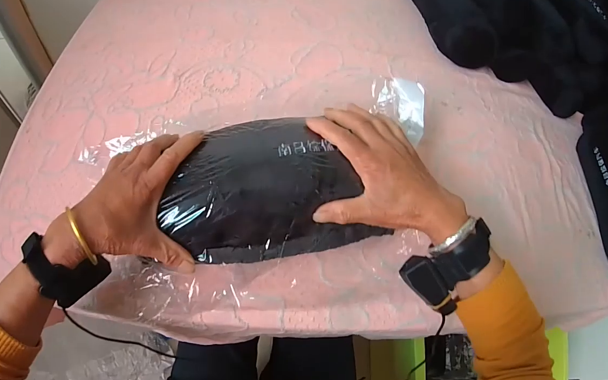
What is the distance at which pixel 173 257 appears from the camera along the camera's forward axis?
0.287 meters

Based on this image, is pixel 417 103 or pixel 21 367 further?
pixel 417 103

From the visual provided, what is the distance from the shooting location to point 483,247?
0.284 metres

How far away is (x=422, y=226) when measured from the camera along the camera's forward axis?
30.0 cm

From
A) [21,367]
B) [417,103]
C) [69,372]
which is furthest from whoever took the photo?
[69,372]

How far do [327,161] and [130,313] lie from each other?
0.257 meters

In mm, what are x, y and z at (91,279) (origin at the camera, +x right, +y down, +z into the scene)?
(-207, 85, 267)

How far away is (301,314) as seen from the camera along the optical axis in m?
0.344

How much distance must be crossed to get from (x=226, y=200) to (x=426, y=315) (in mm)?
272

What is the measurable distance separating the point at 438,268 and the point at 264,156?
201 millimetres

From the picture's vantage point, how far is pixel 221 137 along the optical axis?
321 millimetres

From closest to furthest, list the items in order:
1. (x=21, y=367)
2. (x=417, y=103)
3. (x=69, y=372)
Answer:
(x=21, y=367), (x=417, y=103), (x=69, y=372)

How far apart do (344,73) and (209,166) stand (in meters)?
0.331

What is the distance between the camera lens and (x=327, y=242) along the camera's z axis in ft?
1.087

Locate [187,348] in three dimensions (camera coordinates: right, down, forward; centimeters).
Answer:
(-19.3, 26.7, 49.0)

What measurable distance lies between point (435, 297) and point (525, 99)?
1.879ft

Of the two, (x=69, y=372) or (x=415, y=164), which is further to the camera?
(x=69, y=372)

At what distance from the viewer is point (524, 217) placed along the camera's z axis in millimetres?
462

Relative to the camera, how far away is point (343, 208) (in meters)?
0.316

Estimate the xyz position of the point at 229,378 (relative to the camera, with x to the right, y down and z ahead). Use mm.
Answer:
(-109, 288, 439)

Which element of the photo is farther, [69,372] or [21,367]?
[69,372]

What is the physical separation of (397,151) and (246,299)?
22.1cm

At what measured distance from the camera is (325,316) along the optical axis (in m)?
0.348
